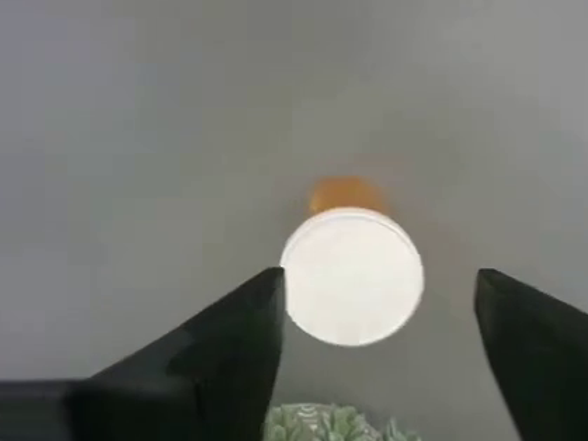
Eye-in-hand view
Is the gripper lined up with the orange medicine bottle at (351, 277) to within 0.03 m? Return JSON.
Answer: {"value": true}
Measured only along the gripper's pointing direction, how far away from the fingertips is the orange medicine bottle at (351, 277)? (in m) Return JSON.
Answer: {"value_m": 0.026}
